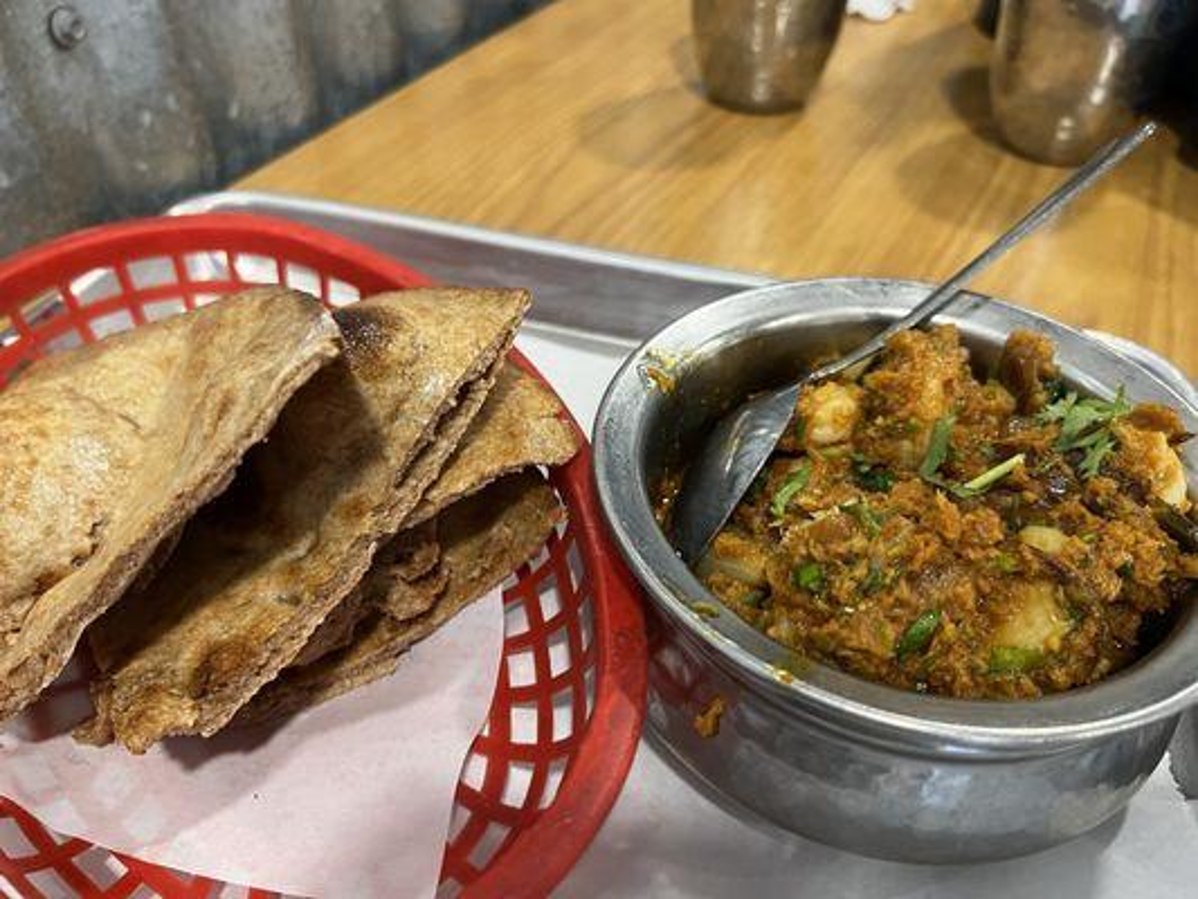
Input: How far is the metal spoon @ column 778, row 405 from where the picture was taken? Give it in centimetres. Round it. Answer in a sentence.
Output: From the viewpoint of this photo, the metal spoon @ column 778, row 405 is 39 centimetres away.
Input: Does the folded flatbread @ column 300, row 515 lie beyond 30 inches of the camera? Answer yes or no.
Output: no
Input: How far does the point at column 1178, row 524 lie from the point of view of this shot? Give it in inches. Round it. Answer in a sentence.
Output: The z-distance from the camera to the point at column 1178, row 524 is 14 inches.
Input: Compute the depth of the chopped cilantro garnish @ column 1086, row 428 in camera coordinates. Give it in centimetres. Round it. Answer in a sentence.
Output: From where the picture was taken, the chopped cilantro garnish @ column 1086, row 428 is about 38 centimetres away.
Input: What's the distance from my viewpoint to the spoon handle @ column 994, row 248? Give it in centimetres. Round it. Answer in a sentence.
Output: The distance from the camera to the spoon handle @ column 994, row 248 is 40 centimetres.
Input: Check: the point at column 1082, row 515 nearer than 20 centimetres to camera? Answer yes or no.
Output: no
